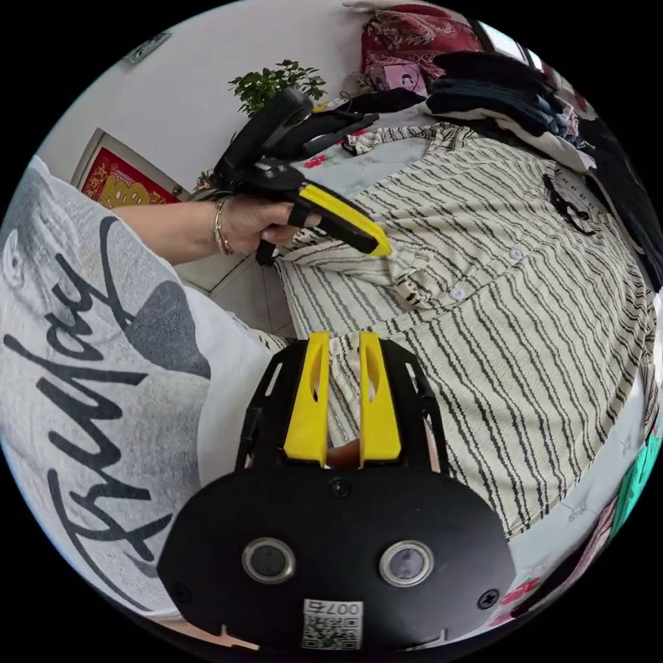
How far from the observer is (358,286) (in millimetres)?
228

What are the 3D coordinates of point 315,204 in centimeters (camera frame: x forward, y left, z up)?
(13.8, 1.5, 11.1)

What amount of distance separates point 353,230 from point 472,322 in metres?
0.145

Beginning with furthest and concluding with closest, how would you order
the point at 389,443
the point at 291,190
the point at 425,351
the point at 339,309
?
the point at 339,309
the point at 425,351
the point at 291,190
the point at 389,443

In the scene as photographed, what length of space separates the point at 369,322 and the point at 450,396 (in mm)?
113

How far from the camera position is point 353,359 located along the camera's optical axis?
205 millimetres

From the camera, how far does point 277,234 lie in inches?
6.66

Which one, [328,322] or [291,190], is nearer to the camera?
[291,190]

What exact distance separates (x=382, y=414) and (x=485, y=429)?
150 mm

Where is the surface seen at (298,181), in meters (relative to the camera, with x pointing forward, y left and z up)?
(0.135, 0.030, 0.136)

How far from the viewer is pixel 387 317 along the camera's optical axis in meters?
0.203

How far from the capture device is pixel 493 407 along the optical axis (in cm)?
13.8

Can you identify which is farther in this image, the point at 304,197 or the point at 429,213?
the point at 429,213

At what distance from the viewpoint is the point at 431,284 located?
0.193m

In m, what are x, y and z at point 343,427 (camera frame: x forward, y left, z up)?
(0.192, -0.011, -0.093)

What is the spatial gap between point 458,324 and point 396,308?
6.9 centimetres

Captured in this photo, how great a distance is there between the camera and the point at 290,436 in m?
0.064

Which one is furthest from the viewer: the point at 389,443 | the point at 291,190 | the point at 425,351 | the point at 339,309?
the point at 339,309

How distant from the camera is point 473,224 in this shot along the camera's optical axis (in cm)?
18.6

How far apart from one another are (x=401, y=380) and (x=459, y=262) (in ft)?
0.620

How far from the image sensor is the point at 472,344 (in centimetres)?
16.3

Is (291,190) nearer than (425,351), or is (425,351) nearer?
(291,190)

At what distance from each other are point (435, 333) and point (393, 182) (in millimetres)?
281
